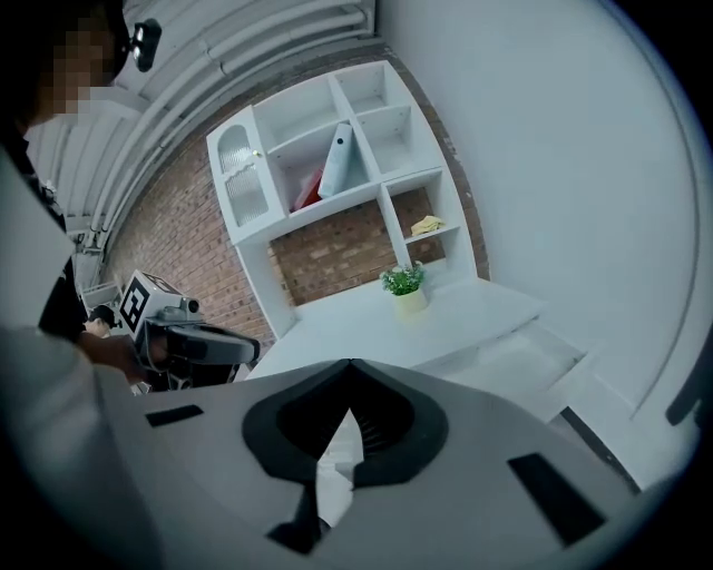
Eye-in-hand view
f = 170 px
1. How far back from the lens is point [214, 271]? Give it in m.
Approx. 1.064 m.
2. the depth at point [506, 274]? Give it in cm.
Approx. 77.0 cm.
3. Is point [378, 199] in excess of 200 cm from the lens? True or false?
False.
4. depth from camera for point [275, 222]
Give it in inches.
Approx. 25.4 in.
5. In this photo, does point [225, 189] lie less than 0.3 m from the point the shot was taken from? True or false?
False.
